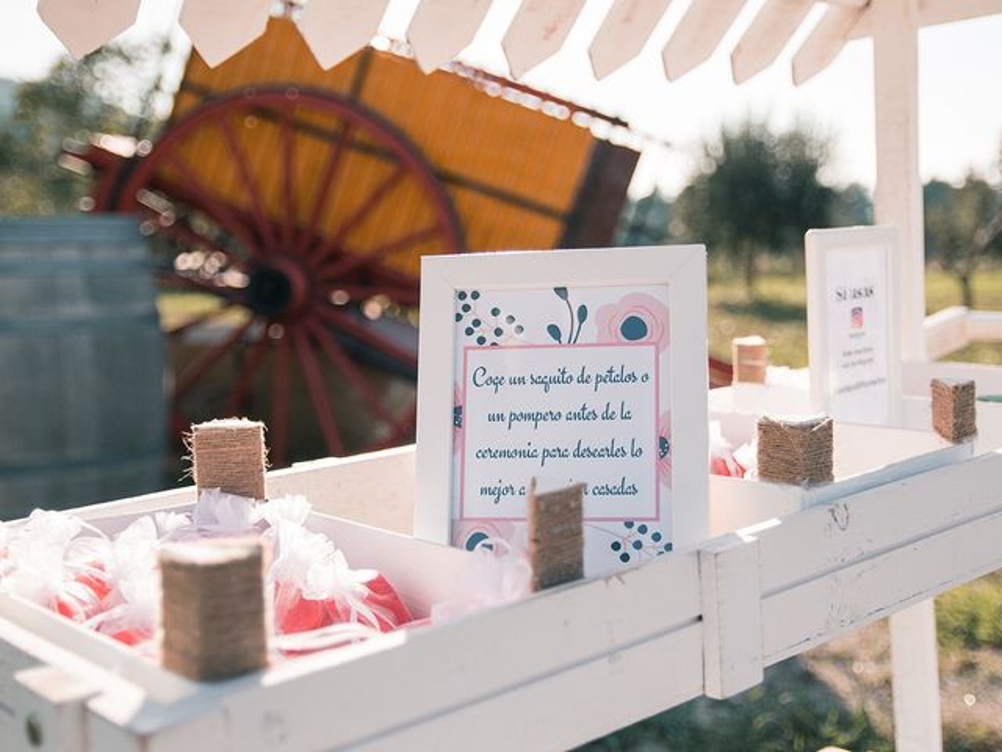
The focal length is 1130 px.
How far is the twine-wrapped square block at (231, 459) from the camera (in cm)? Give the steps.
Edges: (231, 418), (231, 495)
Physical span: about 7.1 cm
Span in pixels = 495 - 418 = 77 px
Distance = focal length * physical span / span in pixels = 1130 * 7.1 / 77 = 104.2 cm
